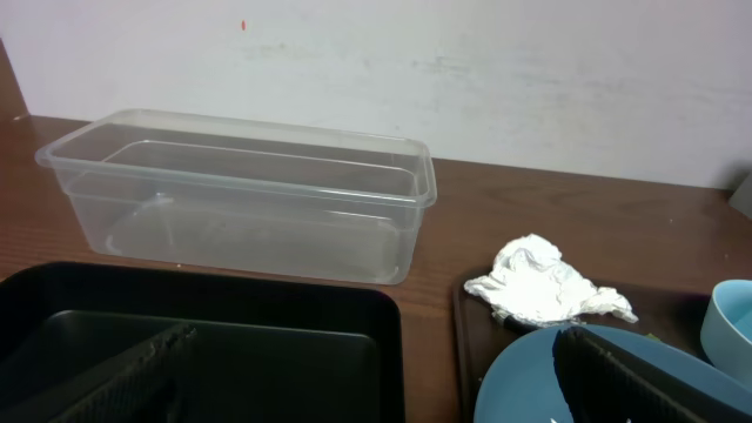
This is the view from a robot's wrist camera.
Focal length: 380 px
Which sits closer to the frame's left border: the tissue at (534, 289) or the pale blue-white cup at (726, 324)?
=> the tissue
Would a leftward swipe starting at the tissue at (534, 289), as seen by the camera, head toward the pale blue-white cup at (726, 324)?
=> no
